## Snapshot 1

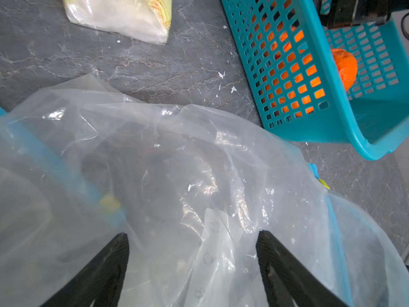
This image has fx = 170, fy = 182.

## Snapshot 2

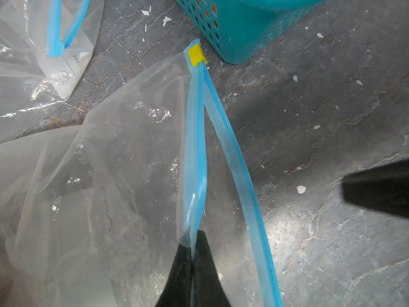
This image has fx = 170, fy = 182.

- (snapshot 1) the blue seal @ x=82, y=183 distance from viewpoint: 130 millimeters.
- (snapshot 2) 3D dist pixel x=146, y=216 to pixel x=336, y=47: 236 millimeters.
